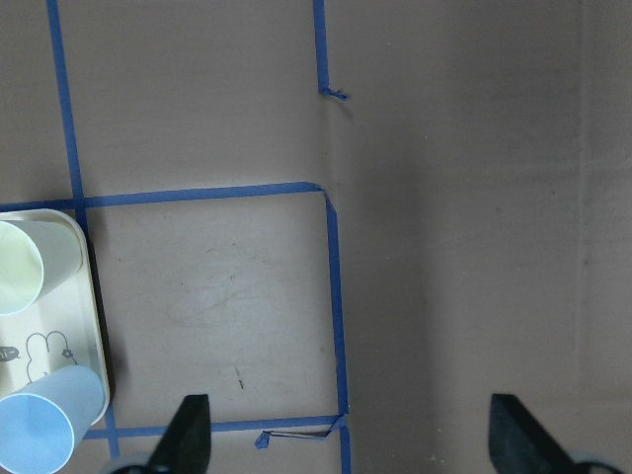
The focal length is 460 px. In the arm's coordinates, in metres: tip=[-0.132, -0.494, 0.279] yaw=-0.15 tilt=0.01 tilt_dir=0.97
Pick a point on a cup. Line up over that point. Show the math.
Cup: at (40, 252)
Spot straight below the gripper: (331, 268)
Offset right in the image ≈ -0.235 m
Offset up in the image ≈ 0.030 m
Image right, in the arm's axes = (cos(yaw), sin(yaw)) = (cos(-0.15), sin(-0.15)) = (0.989, -0.149)
Image up, in the arm's axes = (-sin(yaw), cos(yaw)) = (0.149, 0.989)
Move = offset right * image right + offset up * image up = -0.235 * (0.989, -0.149) + 0.030 * (0.149, 0.989) = (-0.228, 0.065) m
Target = tip + move = (-0.132, -0.494) + (-0.228, 0.065) = (-0.360, -0.429) m
Length of the move = sqrt((-0.228)^2 + 0.065^2) = 0.237 m
Already lined up (within 0.02 m)? 0.237 >= 0.02, so no
